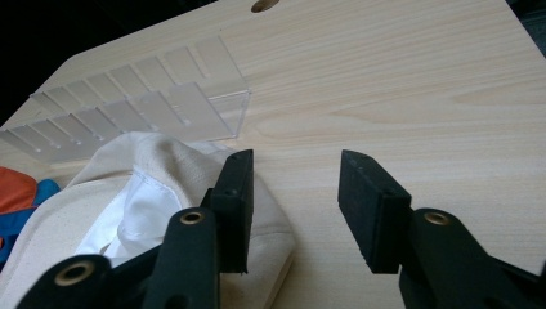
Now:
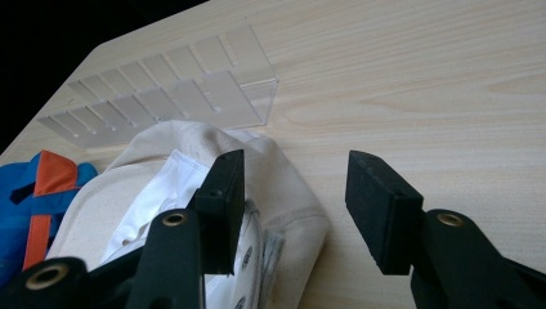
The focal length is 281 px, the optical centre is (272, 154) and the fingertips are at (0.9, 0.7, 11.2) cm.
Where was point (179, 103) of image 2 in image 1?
[147, 116]
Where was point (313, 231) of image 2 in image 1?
[274, 248]
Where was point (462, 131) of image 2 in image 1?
[430, 143]
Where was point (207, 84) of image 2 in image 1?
[174, 96]
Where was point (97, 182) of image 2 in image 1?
[55, 200]
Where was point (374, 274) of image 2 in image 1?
[344, 293]
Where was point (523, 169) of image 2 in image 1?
[488, 180]
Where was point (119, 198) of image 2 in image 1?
[79, 218]
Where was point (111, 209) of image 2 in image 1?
[70, 229]
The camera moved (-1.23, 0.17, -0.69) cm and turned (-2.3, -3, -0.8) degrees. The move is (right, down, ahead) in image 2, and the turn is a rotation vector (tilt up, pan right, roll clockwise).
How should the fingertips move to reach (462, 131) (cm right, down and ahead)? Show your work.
Same point in image 1: (430, 143)
Lens distortion: small, but there's too little parallax to triangulate reliably
Depth ≈ 18.4 cm
Right of the camera ≈ 12.6 cm
Down from the camera ≈ -1.5 cm
From the fingertips = (right, down, depth) − fingertips = (12.6, -1.5, 18.4) − (0.9, 0.7, 11.2) = (11.7, -2.2, 7.2) cm
Is that point where the fingertips would close? no
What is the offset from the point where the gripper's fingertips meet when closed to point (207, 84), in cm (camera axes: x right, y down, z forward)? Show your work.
Same point in image 1: (174, 96)
Lens distortion: small
With the camera's turn undone = (174, 96) rotated by (2.3, 3, 0.8) degrees = (190, 84)
Shift in x = 190 − 207 = -17 px
Pixels from centre = 190 − 272 = -82 px
Depth = (focal length × move right − pixels from centre × move ahead) / shift = (281 × (-1.23) − (-82) × (-0.69)) / (-17) = (-345.63 − 56.58) / (-17) = -402.21 / (-17) = 23.7 cm
Right of the camera = (x − centre x) × depth / focal length = (207 − 272) × 23.7 / 281 = -5.5 cm
Down from the camera = (y − centre y) × depth / focal length = (84 − 154) × 23.7 / 281 = -5.9 cm
From the fingertips = (right, down, depth) − fingertips = (-5.5, -5.9, 23.7) − (0.9, 0.7, 11.2) = (-6.4, -6.6, 12.5) cm
Is that point where the fingertips would close? no
